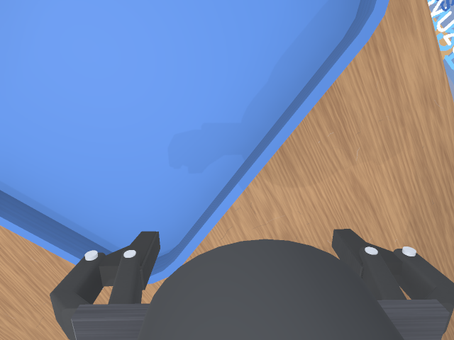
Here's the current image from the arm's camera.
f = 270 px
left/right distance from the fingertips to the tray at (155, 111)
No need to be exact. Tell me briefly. Estimate: 2 inches left.
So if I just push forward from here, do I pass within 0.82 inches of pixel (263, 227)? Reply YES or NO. NO
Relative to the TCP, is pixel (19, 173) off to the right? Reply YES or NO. NO
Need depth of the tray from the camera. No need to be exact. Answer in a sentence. The camera is 7 inches from the tray.
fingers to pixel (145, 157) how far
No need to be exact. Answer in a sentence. It measures 3 inches.
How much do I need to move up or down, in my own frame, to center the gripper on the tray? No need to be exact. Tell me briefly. Approximately 2 inches up.
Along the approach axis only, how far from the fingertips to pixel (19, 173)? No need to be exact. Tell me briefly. Approx. 2 inches.
